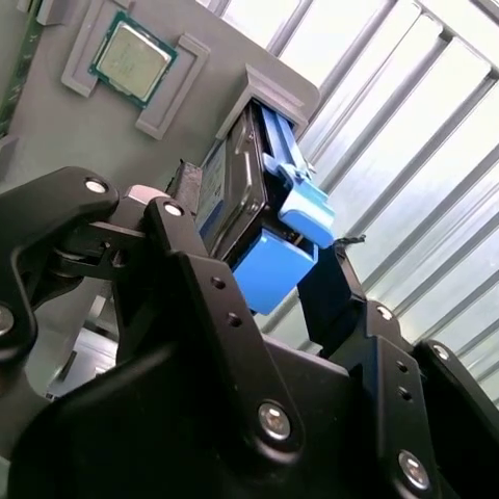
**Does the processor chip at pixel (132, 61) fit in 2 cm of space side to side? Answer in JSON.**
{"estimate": false}

